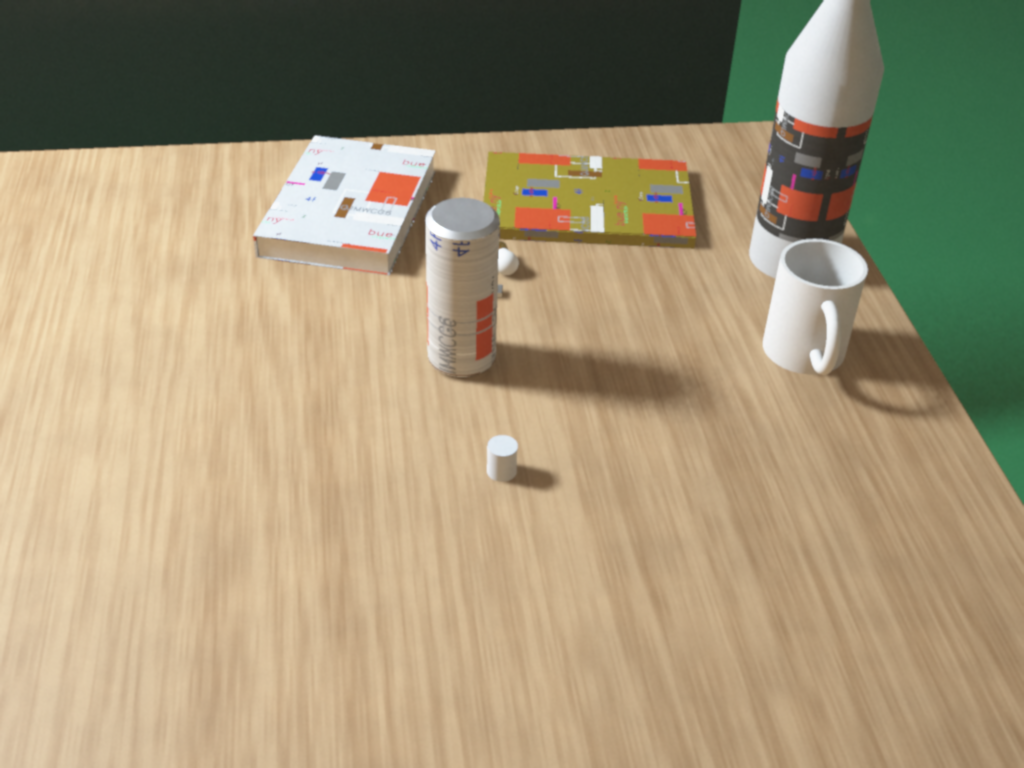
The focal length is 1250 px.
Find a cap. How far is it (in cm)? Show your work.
Position in the image: (502, 458)
Edge pixels: (501, 481), (503, 435)
Span in pixels = √((503 − 501)² + (481 − 435)²) = 46 px
Actual span ≈ 3.2 cm
Distance = focal length × actual span ÷ span in pixels = 1250 × 3.2 ÷ 46 = 87.0 cm
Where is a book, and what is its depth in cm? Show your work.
Position in the image: (591, 199)
Edge pixels: (484, 195), (691, 204)
Span in pixels = √((691 − 484)² + (204 − 195)²) = 207 px
Actual span ≈ 18.9 cm
Distance = focal length × actual span ÷ span in pixels = 1250 × 18.9 ÷ 207 = 114.1 cm
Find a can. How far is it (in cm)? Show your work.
Position in the image: (462, 286)
Edge pixels: (463, 198), (463, 377)
Span in pixels = 377 − 198 = 179 px
Actual span ≈ 13.9 cm
Distance = focal length × actual span ÷ span in pixels = 1250 × 13.9 ÷ 179 = 97.1 cm
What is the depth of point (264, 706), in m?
0.732
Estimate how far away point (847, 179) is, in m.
1.013
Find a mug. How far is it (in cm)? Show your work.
Position in the image: (814, 308)
Edge pixels: (796, 372), (829, 241)
Span in pixels = √((829 − 796)² + (372 − 241)²) = 135 px
Actual span ≈ 10.5 cm
Distance = focal length × actual span ÷ span in pixels = 1250 × 10.5 ÷ 135 = 97.2 cm
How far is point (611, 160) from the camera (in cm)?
119.3
